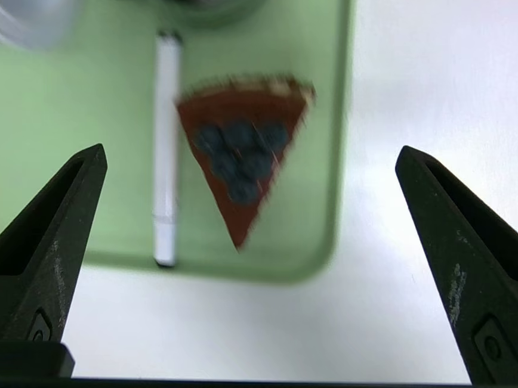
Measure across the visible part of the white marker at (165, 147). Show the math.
Physical size ≈ 14.9 cm
Opposite edges: (162, 265), (169, 33)
Size in pixels = sqrt((169 - 162)^2 + (265 - 33)^2) = 232 px
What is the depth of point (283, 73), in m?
0.228
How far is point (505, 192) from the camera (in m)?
0.223
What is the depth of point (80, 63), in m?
0.251
